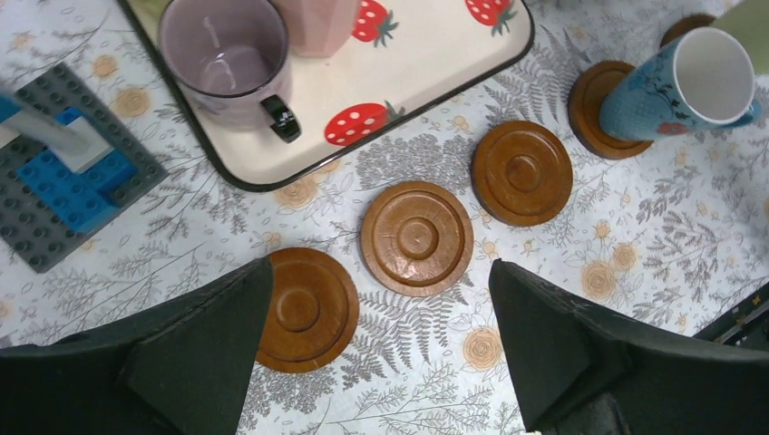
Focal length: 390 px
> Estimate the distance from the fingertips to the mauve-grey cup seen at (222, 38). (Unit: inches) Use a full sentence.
The separation between the fingertips and the mauve-grey cup seen at (222, 38) measures 11.5in.
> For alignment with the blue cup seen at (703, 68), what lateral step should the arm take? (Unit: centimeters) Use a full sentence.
The horizontal offset in the image from the tool tip to the blue cup seen at (703, 68) is 28.5cm right.
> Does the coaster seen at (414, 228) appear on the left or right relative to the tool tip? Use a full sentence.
Compared with the jaws, the coaster seen at (414, 228) is off to the right.
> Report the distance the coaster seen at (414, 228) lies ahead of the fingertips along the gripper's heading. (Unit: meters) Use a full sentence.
The fingertips would draw level with the coaster seen at (414, 228) after a forward move of 0.153m.
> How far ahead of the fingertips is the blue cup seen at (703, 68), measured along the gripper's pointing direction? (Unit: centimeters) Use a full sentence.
Along where the gripper points, the separation between its tips and the blue cup seen at (703, 68) is 24.5cm.
